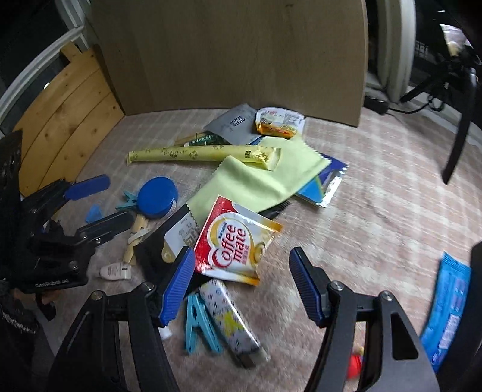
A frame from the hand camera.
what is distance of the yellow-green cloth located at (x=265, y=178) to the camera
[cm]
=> 16.8 centimeters.
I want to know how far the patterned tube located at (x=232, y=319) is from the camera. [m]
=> 0.118 meters.
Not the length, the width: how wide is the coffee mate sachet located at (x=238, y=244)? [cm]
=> 5.1 centimeters.
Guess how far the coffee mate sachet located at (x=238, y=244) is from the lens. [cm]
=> 14.2 centimeters.
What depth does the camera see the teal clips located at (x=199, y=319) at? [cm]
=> 12.1 centimeters.
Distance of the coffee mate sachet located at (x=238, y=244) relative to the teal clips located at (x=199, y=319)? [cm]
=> 7.0 centimeters.
